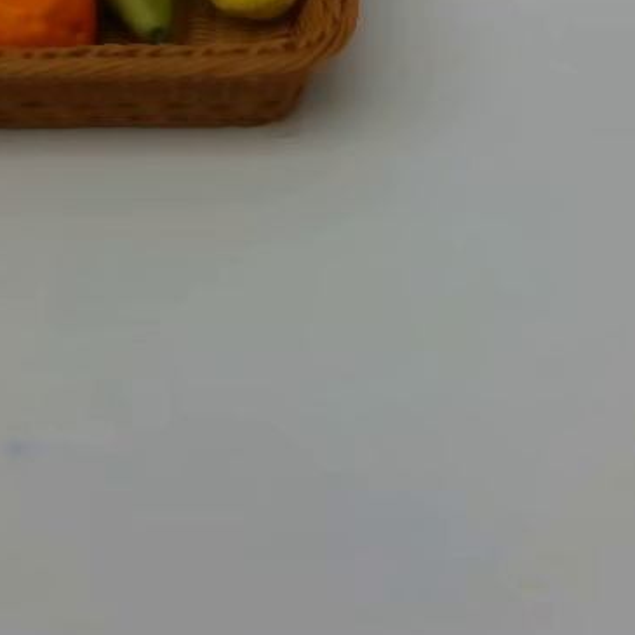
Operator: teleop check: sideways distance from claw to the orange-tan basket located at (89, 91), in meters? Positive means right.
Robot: -0.078
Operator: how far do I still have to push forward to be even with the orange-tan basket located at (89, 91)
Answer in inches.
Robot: 16.2
